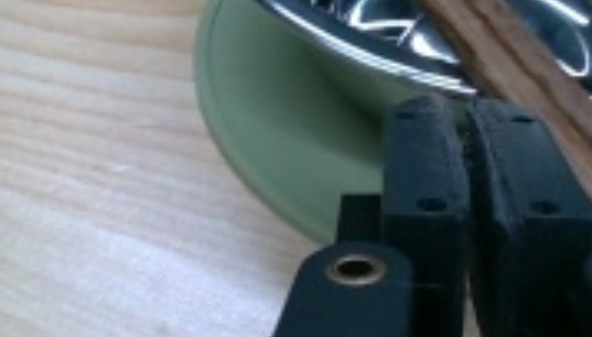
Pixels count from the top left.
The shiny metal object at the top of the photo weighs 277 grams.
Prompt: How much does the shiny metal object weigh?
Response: 277 grams

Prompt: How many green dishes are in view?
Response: There is one green dish in view.

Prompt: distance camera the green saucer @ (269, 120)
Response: 18.1 centimeters

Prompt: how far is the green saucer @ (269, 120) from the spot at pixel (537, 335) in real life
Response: 11.5 centimeters

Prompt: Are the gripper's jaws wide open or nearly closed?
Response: Nearly closed

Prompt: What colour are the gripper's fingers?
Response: The gripper's fingers are black.

